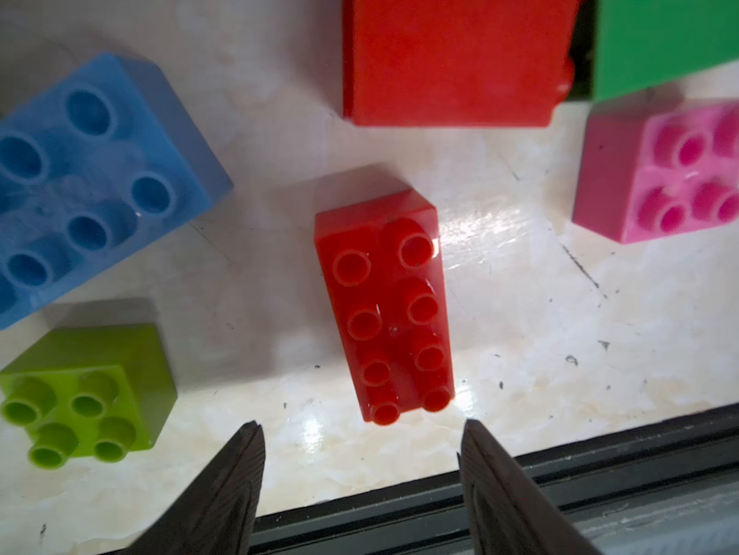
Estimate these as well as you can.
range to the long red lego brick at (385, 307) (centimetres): 8.6
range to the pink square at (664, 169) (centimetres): 8.3
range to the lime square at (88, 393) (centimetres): 7.8
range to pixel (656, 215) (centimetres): 8.5
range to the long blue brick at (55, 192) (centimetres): 6.1
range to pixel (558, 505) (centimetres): 17.8
